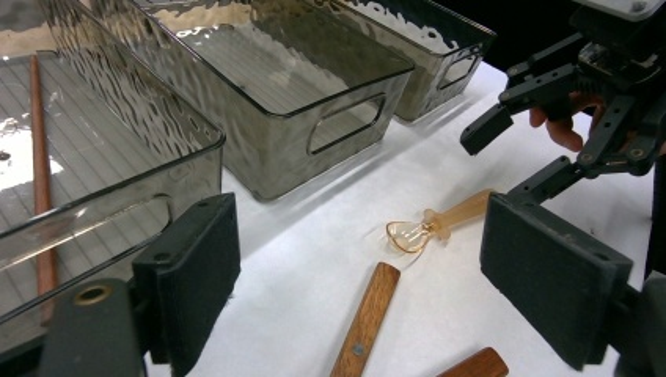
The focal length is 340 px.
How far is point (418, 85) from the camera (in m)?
0.331
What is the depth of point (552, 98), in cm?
24.6
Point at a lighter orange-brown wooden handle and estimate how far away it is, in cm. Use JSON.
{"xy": [362, 333], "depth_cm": 18.3}
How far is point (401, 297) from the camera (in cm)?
21.6
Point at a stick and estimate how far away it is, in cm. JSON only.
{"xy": [47, 269], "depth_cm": 16.9}
